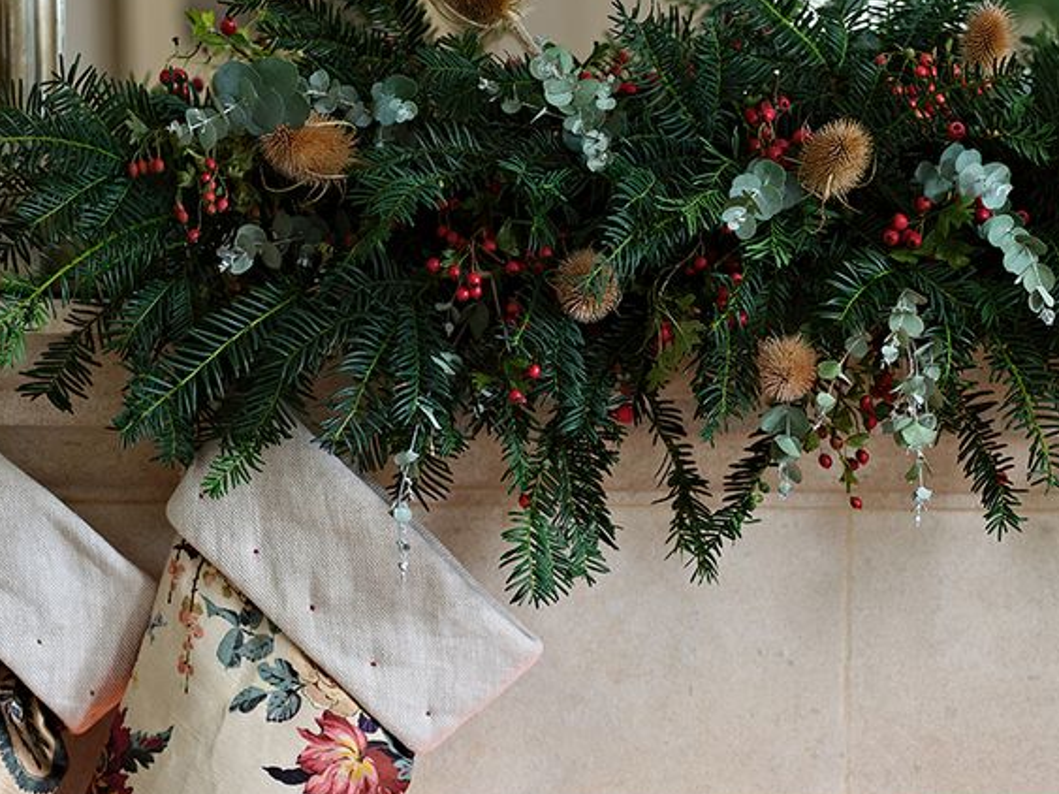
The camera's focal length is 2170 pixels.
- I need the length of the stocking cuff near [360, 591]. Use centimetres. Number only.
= 22
